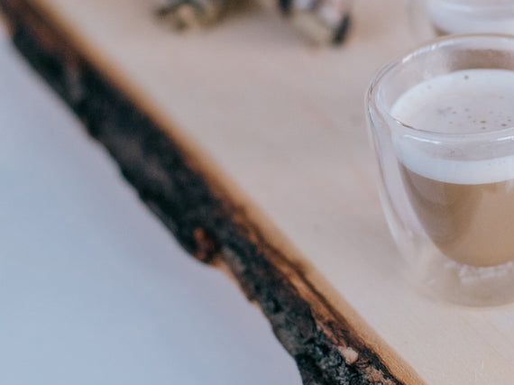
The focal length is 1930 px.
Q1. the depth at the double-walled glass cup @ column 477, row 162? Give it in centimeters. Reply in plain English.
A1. It's roughly 59.2 centimetres from the lens.

